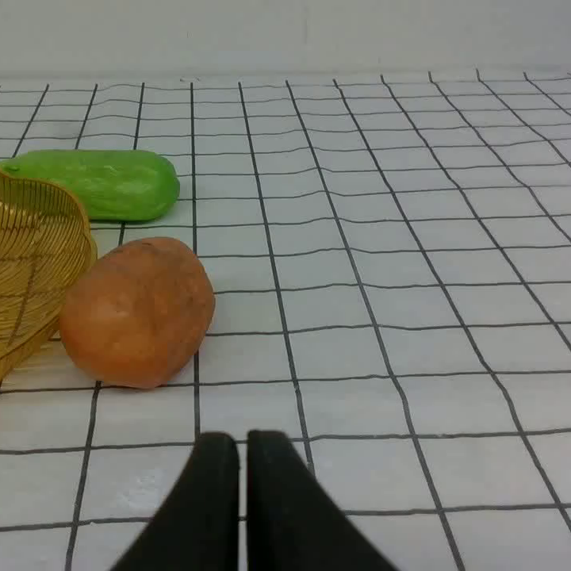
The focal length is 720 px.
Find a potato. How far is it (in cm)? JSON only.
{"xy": [139, 302], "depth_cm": 30.8}
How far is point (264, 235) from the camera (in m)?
0.468
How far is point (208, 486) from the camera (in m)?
0.095
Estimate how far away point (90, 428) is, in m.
0.325
